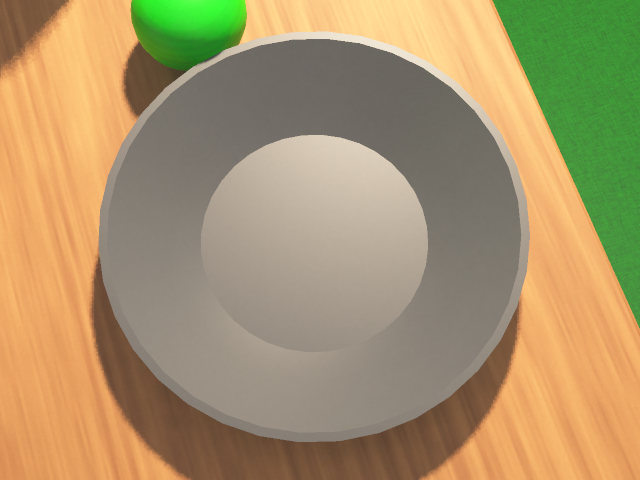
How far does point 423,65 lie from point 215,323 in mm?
119

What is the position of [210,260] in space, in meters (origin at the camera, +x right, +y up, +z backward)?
(-0.040, -0.007, -0.330)

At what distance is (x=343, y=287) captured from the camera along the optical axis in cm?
32.7

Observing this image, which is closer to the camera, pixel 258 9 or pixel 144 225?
pixel 144 225

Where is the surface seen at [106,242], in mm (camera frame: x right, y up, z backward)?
(-73, -1, -312)

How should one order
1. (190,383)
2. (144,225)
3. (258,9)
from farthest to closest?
(258,9)
(144,225)
(190,383)

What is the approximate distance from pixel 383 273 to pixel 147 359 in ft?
0.291

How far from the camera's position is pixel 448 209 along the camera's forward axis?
1.087 feet

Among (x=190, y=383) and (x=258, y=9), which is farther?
(x=258, y=9)

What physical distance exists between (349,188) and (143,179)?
0.075 metres

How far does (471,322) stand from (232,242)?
0.296 feet

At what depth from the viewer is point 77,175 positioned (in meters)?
0.344

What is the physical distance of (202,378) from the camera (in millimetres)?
303

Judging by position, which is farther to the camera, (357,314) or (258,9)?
(258,9)

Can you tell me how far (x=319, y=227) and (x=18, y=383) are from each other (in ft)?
0.393

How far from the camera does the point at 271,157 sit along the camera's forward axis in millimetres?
342

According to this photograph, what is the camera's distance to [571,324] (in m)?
0.328

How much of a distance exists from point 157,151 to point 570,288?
0.157m

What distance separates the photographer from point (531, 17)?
1.251 m

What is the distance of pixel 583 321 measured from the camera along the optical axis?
32.8cm

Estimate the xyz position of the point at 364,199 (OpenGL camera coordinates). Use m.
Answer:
(0.016, 0.015, -0.337)

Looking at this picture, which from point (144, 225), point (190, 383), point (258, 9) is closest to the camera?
point (190, 383)

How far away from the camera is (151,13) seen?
1.058 ft
